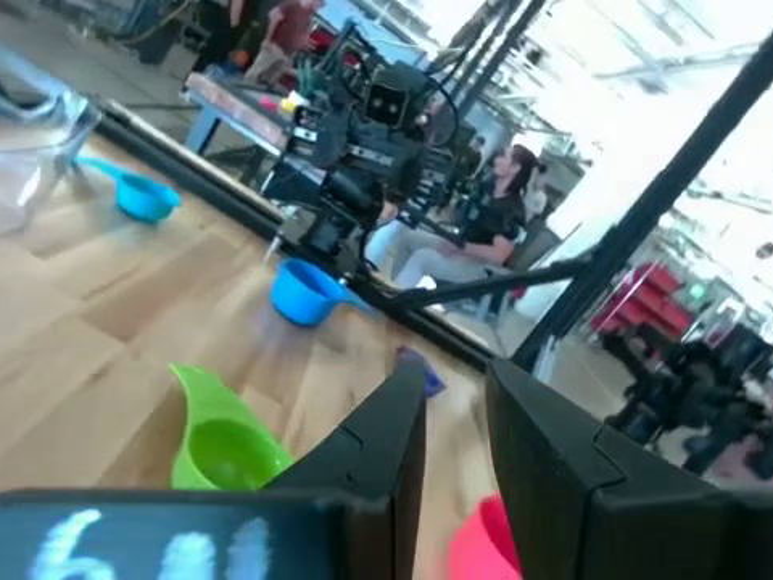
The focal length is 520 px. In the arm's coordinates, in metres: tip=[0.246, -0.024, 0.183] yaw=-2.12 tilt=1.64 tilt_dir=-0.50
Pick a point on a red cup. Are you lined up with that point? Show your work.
Red cup: pixel (483, 555)
Spot straight below the gripper: below the picture
Error right in the picture ≈ 0.143 m
Error up in the picture ≈ 0.179 m
Picture right, in the arm's axes = (cos(yaw), sin(yaw)) = (cos(-2.12), sin(-2.12)) = (-0.522, -0.853)
Picture up, in the arm's axes = (-sin(yaw), cos(yaw)) = (0.853, -0.522)
Move = error right × picture right + error up × picture up = 0.143 × (-0.522, -0.853) + 0.179 × (0.853, -0.522) = (0.078, -0.215) m
Goal = tip + move = (0.246, -0.024) + (0.078, -0.215) = (0.324, -0.239) m
Distance to move = √(0.078² + (-0.215)²) = 0.229 m
Lined up (within 0.02 m)? 0.229 ≥ 0.02, so no
